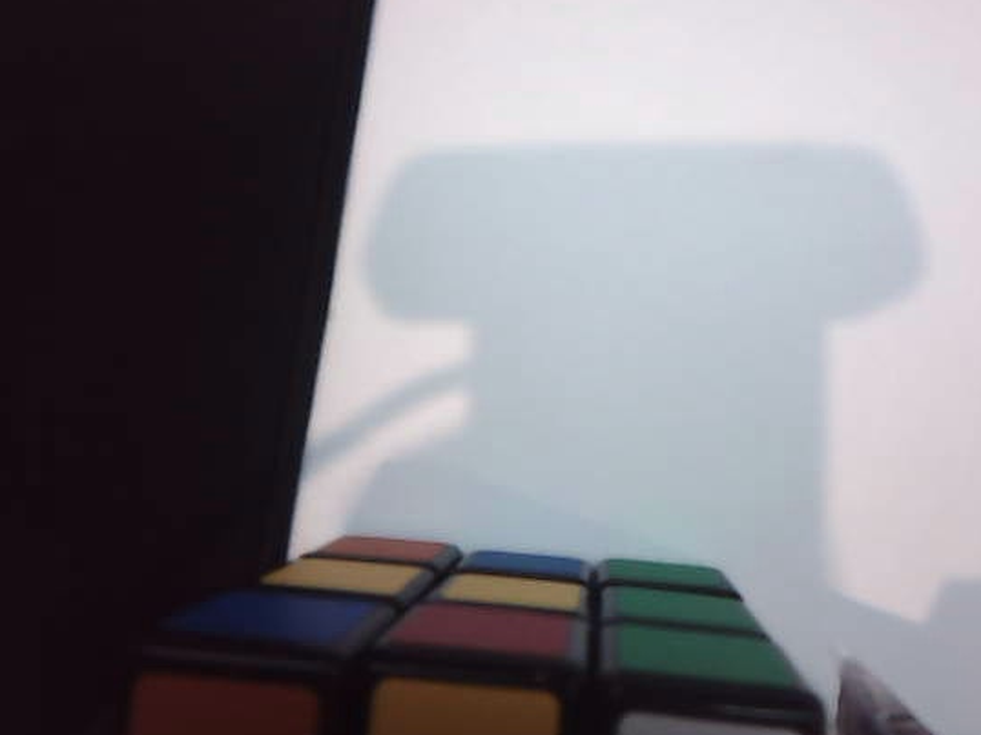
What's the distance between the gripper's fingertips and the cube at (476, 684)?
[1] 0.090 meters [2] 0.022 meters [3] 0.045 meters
[2] 0.022 meters
